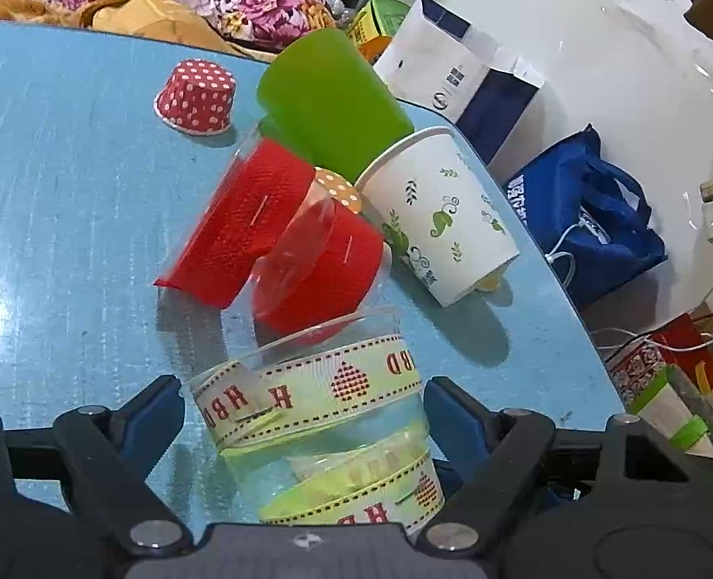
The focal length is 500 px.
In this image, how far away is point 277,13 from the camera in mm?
992

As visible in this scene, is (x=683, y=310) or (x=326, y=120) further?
(x=683, y=310)

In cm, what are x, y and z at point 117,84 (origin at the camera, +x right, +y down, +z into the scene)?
(-14.6, -12.8, 26.7)

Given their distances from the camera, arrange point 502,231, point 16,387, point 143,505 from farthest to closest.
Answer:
point 502,231, point 16,387, point 143,505

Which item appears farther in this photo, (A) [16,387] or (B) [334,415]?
(A) [16,387]

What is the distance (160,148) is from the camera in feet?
0.820

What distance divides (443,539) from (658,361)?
644mm

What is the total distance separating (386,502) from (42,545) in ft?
0.264

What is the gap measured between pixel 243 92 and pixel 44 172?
16.5 cm

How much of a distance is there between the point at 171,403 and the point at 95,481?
5.3 cm

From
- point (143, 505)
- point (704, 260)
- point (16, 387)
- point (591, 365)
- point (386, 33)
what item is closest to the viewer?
point (143, 505)

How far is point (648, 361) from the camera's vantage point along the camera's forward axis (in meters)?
0.590

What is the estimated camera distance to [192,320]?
19.6 cm

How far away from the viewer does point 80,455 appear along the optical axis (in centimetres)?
7.6

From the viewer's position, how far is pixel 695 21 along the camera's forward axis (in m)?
0.390

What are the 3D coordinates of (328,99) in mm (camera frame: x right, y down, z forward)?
(-14, -109, 275)

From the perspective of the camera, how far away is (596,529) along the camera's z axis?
2.34 inches

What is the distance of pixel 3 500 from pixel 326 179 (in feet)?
0.714

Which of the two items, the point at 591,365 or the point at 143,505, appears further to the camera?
the point at 591,365

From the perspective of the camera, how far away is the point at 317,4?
104.6 cm

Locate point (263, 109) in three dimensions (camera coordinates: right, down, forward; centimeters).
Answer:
(-5.8, -11.5, 30.3)

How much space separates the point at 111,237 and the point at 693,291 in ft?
2.300

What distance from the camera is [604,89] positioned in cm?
73.2
